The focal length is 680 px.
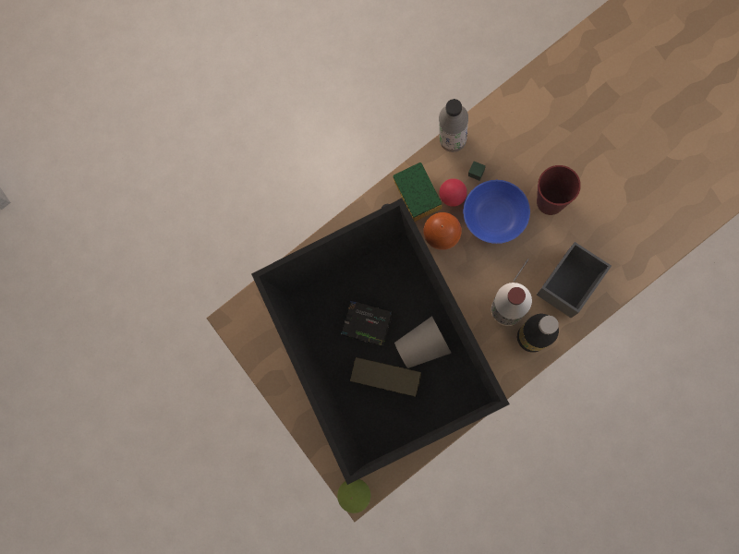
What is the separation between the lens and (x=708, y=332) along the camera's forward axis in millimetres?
2155

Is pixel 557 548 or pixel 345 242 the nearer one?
pixel 345 242

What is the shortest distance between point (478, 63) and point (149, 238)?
1318 millimetres

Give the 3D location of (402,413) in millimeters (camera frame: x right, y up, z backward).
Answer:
(65, -270, -1356)

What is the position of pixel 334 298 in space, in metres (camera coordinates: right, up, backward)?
(-0.072, -0.045, -1.413)

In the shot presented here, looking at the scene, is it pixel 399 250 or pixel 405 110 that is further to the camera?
pixel 405 110

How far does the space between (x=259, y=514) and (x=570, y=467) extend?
100.2cm

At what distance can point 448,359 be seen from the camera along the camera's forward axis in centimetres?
136.5

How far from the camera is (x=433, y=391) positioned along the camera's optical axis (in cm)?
135.7

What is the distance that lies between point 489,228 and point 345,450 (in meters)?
0.533

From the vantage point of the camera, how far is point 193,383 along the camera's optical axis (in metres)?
2.312

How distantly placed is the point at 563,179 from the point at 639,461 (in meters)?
1.172

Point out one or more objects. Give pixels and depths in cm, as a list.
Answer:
- bottle (511,304): 120.6 cm
- bin (574,280): 136.5 cm

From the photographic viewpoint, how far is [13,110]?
2577 millimetres

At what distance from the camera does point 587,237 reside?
1380 mm

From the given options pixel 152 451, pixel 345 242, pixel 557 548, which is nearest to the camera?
pixel 345 242

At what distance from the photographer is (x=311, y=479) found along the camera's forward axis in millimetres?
2211

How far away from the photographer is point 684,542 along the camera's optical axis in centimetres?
205.5
